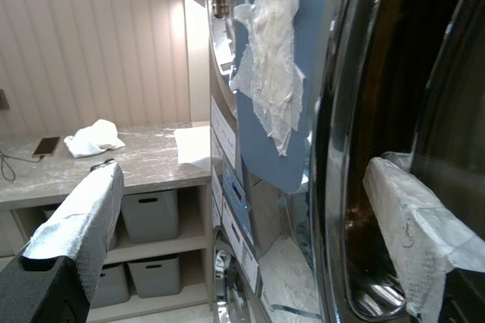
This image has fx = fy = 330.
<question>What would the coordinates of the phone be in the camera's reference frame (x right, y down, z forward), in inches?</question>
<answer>(-29.5, -5.9, 56.7)</answer>
